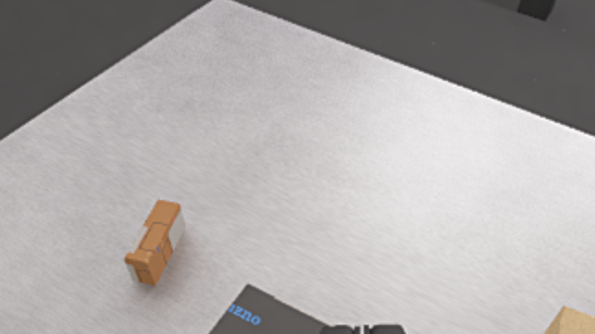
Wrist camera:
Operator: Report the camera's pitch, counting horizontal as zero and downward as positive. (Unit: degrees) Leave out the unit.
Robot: 45
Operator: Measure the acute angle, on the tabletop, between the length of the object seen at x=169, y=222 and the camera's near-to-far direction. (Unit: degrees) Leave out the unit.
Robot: 15
